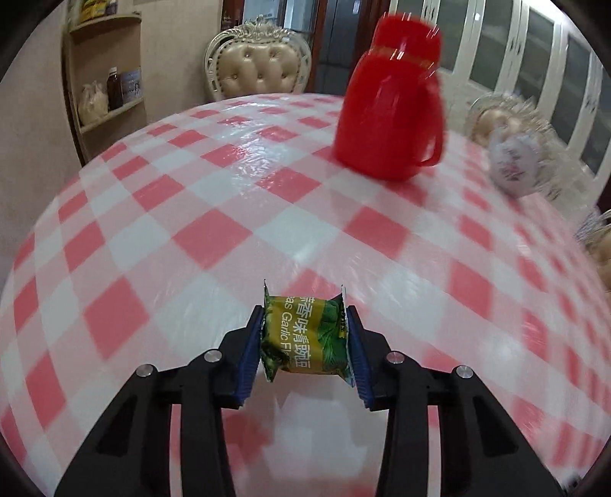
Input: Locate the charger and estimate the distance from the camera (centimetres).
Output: I can't answer that: there isn't a charger in the photo.
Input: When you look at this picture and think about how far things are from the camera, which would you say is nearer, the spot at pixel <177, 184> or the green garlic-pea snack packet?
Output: That would be the green garlic-pea snack packet.
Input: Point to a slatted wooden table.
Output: This photo doesn't show any slatted wooden table.
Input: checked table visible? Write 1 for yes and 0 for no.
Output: 1
